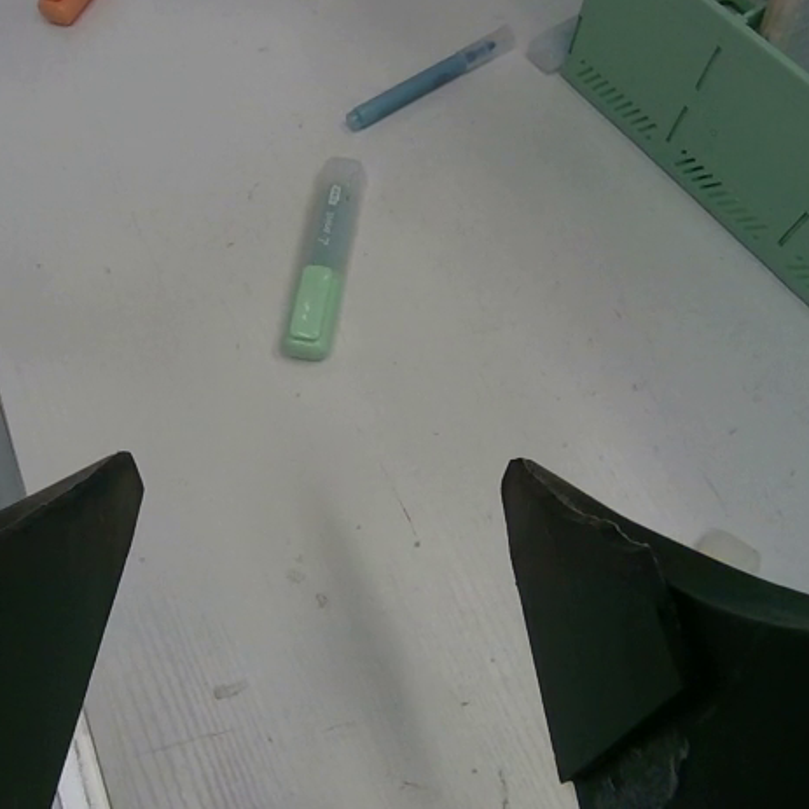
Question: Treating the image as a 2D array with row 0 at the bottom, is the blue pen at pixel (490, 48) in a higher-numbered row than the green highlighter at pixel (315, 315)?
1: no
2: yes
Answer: 2

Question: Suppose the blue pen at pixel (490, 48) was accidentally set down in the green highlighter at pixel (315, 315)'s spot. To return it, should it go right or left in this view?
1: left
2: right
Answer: 2

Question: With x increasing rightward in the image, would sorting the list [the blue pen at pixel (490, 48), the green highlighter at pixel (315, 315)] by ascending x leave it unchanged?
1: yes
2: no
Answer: 2

